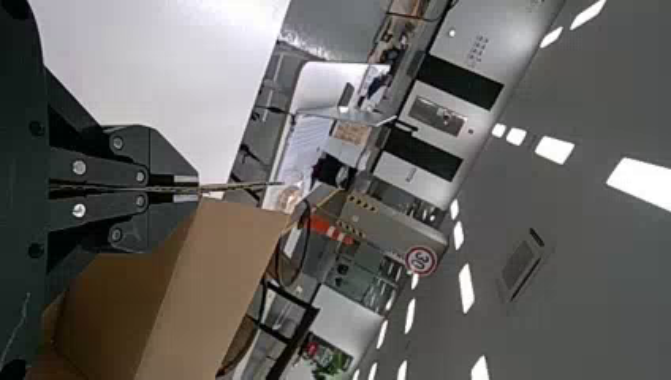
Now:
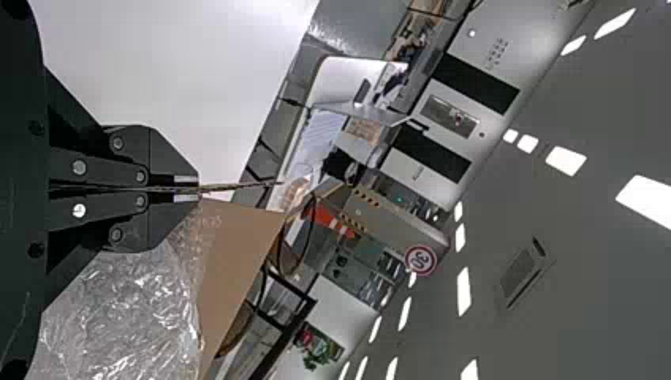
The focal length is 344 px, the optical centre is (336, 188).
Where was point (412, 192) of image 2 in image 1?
[407, 194]
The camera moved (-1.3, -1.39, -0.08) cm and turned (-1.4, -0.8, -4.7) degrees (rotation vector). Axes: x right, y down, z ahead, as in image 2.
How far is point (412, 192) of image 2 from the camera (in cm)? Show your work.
Same point in image 1: (407, 194)
Lens distortion: small
With the camera's turn undone = (407, 194) rotated by (1.4, 0.8, 4.7) degrees = (412, 192)
Parallax in x = 412 − 412 = 0 px, too small to triangulate
Depth ≈ 874.7 cm
